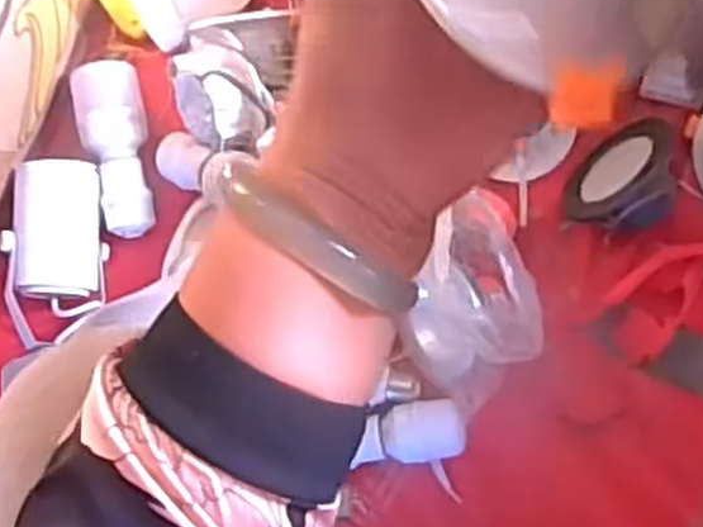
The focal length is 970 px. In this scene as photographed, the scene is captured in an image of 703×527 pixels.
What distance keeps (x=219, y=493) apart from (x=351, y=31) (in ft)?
0.461

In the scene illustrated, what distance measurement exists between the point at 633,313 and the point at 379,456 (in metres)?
0.236

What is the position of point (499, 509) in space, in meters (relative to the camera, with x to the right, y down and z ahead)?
(0.126, 0.212, 0.816)

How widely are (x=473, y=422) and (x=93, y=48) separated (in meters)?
0.466

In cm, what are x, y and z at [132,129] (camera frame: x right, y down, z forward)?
(-18.6, -11.0, 82.8)

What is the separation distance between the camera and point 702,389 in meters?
0.810

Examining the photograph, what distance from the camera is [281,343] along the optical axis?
29.1 cm

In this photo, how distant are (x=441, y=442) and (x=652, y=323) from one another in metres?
0.194

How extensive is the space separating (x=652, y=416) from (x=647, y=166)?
19.9cm

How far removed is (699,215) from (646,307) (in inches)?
3.32

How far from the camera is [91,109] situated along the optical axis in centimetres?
82.1

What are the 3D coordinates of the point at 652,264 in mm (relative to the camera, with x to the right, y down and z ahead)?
(241, 4, 797)

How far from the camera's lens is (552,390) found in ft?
2.616

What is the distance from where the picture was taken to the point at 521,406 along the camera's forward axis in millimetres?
800

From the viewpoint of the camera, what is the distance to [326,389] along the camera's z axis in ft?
0.987

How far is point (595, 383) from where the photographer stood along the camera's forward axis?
79.4cm

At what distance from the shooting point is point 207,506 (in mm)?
291

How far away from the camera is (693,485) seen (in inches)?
30.75
